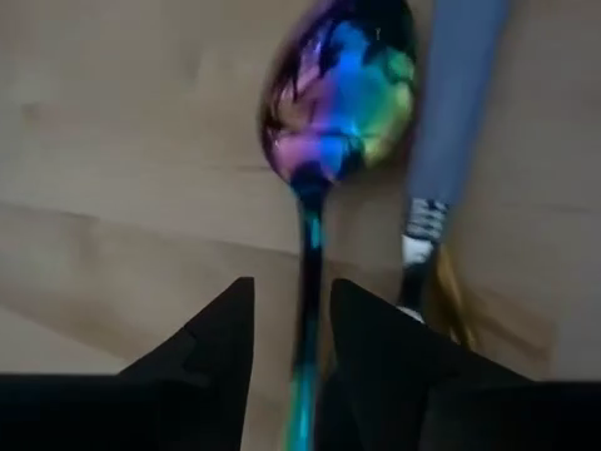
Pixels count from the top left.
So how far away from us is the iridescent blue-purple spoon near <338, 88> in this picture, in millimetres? 107
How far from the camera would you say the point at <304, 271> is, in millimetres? 117
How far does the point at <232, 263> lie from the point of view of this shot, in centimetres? 13.4
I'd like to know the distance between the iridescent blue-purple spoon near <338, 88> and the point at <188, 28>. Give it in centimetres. 7.5
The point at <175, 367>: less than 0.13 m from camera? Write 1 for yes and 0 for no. 1
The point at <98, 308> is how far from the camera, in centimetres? 15.4
